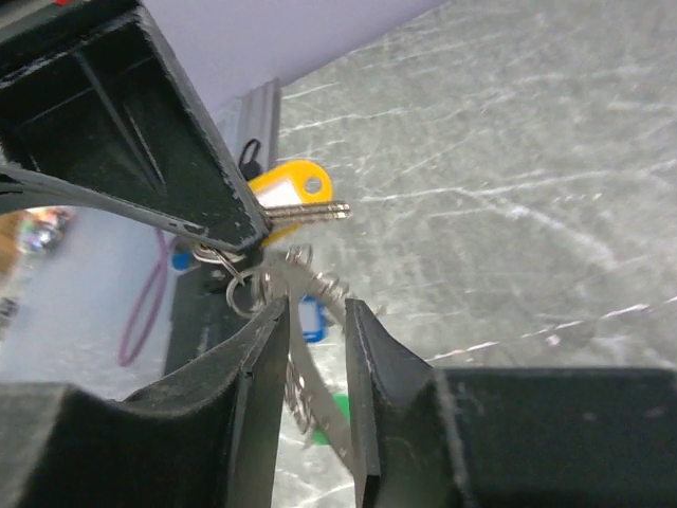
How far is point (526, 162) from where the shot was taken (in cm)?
41.9

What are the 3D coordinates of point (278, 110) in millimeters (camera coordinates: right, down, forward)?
(-92, -220, 703)

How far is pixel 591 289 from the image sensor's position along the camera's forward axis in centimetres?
33.0

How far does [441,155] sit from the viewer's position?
47.5 centimetres

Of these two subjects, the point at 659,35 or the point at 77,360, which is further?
the point at 77,360

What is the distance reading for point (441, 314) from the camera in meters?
0.377

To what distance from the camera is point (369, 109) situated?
0.580 meters

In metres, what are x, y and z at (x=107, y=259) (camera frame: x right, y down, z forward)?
(-0.354, 0.009, 0.698)

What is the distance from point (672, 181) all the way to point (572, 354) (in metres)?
0.156

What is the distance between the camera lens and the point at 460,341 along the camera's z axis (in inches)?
14.06

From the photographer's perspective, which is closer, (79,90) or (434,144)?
(79,90)

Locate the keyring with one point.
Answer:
(312,365)

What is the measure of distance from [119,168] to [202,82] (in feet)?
2.170

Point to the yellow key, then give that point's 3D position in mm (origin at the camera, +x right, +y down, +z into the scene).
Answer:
[287,194], at (-17, -20, 155)

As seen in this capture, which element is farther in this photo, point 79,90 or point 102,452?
point 79,90

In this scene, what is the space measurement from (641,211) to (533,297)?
0.103m

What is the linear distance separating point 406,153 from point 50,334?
22.34 inches

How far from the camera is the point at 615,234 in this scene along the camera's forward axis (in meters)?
0.343

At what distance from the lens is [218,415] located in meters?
0.065
